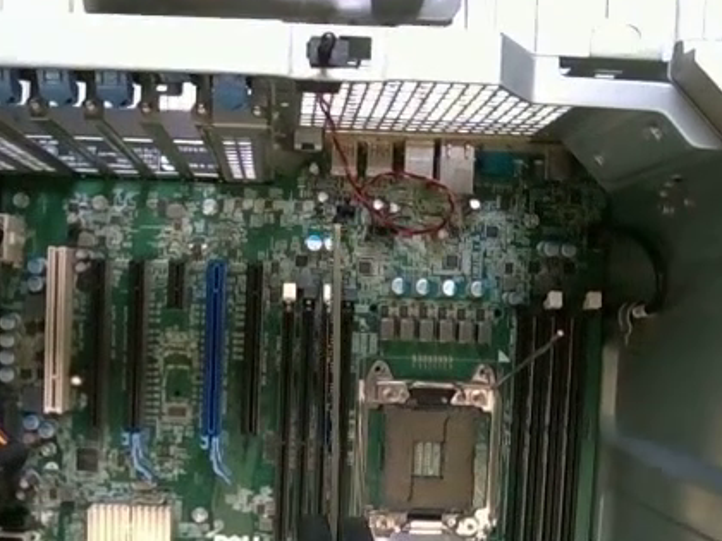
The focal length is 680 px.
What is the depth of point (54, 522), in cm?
36.4
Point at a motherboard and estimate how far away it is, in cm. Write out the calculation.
Location: (231, 361)
Opposite edges: (0, 399), (534, 376)
Apparent span = √((534 - 0)² + (399 - 376)²) = 534 px
Actual span ≈ 28.5 cm
Depth = focal length · actual span / apparent span = 680 · 28.5 / 534 = 36.3 cm
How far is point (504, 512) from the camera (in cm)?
36.5
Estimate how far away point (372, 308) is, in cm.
35.9
